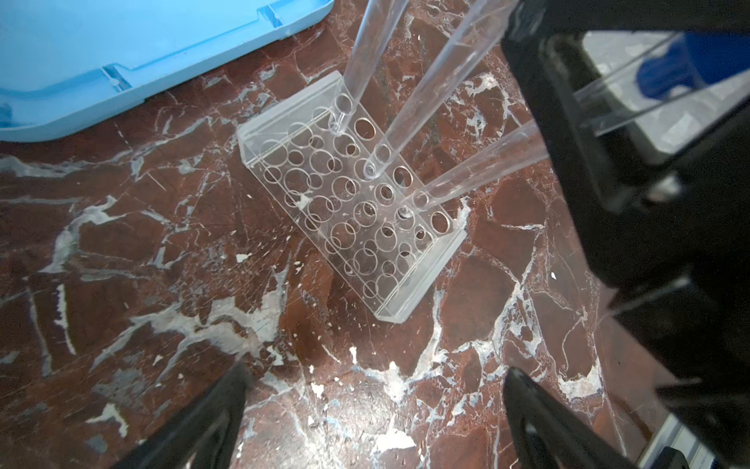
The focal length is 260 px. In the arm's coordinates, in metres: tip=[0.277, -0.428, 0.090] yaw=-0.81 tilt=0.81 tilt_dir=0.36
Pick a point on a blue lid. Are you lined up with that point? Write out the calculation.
Blue lid: pixel (90, 56)
Going straight down, the gripper lands at: (322, 354)
Gap right in the image ≈ -0.139 m
Gap up in the image ≈ 0.151 m
Image right, in the arm's axes = (cos(yaw), sin(yaw)) = (cos(-0.81), sin(-0.81)) = (0.689, -0.724)
Image up, in the arm's axes = (-sin(yaw), cos(yaw)) = (0.724, 0.689)
Move = gap right · image right + gap up · image up = -0.139 · (0.689, -0.724) + 0.151 · (0.724, 0.689) = (0.014, 0.205) m
New position = tip + move = (0.277, -0.428) + (0.014, 0.205) = (0.291, -0.223) m
Distance to move = √(0.014² + 0.205²) = 0.205 m
Lined up (within 0.02 m)? 0.205 ≥ 0.02, so no
